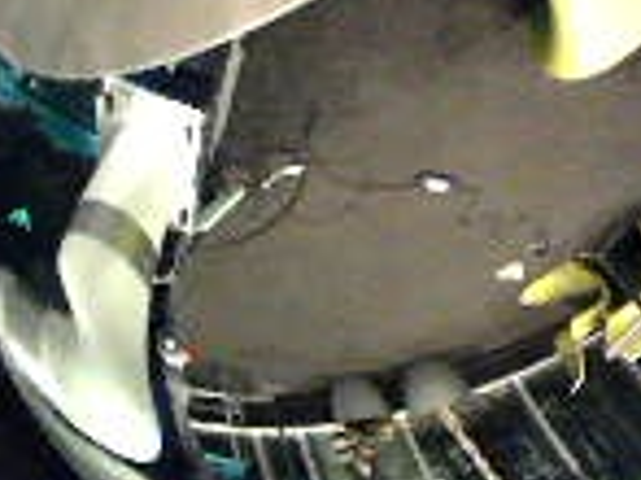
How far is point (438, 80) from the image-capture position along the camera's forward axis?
39.70 inches

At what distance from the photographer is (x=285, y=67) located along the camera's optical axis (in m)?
1.01

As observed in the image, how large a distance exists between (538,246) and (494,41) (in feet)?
4.83

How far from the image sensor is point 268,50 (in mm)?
972

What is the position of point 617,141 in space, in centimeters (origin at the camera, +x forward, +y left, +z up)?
(124.0, -153.8, 39.3)

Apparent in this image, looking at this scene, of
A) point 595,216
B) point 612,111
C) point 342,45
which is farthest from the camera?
point 595,216

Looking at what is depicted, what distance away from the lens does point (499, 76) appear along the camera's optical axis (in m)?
0.98

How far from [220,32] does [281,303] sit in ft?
6.03

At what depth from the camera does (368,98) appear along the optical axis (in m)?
1.08

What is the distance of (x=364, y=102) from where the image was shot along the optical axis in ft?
3.58

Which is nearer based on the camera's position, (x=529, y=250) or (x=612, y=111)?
(x=612, y=111)

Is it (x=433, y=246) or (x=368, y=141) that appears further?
(x=433, y=246)

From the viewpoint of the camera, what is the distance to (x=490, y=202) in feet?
4.92

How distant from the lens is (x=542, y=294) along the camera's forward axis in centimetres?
226.8

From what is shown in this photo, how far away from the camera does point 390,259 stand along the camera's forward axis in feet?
5.78

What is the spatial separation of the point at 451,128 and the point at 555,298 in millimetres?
1905

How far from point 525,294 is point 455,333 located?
2.029 feet

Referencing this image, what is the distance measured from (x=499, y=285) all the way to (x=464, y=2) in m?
1.89

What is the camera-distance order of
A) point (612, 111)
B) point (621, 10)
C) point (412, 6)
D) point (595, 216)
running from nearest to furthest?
point (621, 10) → point (412, 6) → point (612, 111) → point (595, 216)

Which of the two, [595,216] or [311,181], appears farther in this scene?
[595,216]

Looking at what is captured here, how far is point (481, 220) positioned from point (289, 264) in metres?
0.96

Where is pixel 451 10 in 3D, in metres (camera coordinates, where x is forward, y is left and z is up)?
(0.812, -0.350, 0.696)

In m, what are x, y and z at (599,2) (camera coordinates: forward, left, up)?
(0.381, -0.548, 0.468)
